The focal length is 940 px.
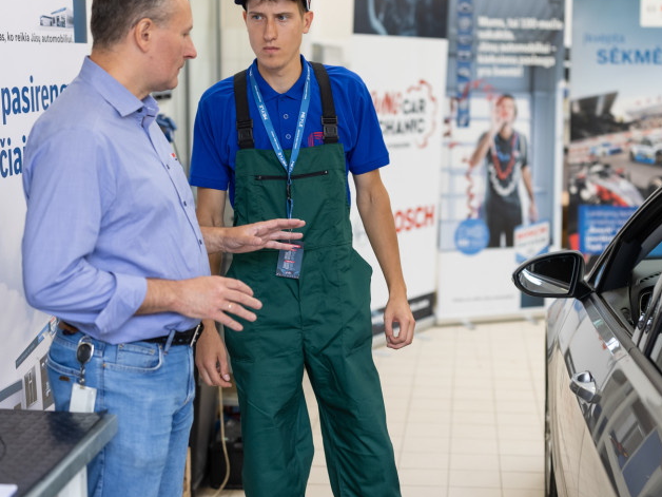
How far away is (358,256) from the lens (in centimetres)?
251

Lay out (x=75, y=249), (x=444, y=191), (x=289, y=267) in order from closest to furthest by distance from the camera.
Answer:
(x=75, y=249)
(x=289, y=267)
(x=444, y=191)

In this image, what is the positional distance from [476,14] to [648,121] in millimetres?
1479

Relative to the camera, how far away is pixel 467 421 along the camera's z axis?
4.46 meters

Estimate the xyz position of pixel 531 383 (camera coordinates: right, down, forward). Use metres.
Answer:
(1.08, 0.72, 5.02)

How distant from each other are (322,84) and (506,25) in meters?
3.83

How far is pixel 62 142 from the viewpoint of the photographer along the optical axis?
1783 millimetres

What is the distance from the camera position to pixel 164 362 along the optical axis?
1989 mm

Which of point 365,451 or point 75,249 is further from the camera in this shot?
point 365,451

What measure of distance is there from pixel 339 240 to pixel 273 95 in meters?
0.42

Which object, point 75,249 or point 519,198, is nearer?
point 75,249

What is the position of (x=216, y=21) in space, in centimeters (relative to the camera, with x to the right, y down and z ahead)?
(-75, -149, 619)

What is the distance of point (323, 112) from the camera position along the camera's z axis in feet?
8.13

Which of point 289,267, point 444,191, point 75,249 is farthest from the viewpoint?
point 444,191

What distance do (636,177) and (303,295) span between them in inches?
182

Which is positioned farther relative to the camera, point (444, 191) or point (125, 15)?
point (444, 191)

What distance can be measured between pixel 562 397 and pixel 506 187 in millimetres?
3934

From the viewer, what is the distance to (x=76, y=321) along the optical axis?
6.06 feet

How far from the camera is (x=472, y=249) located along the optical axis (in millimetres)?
6123

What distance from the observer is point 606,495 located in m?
1.62

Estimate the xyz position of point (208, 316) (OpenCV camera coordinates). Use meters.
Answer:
(-0.24, 0.13, 1.86)

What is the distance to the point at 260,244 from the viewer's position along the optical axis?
216 centimetres

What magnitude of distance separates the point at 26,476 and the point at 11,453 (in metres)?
0.11
